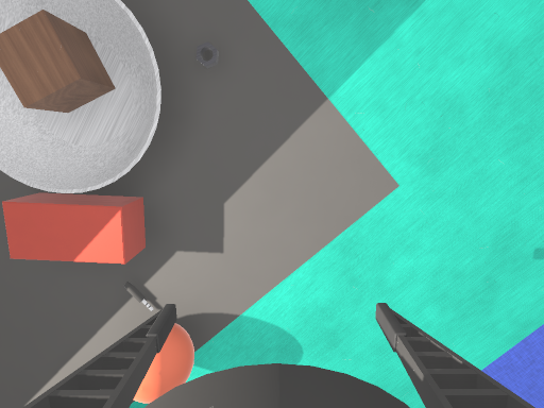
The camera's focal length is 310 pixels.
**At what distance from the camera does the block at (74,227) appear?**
About 24.7 centimeters.

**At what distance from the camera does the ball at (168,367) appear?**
About 25.4 centimeters.

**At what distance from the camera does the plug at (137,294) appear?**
About 29.7 centimeters.

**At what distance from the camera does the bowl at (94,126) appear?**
About 26.7 centimeters.

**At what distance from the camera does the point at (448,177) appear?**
About 27.5 centimeters.

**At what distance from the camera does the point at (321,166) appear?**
About 27.5 centimeters.

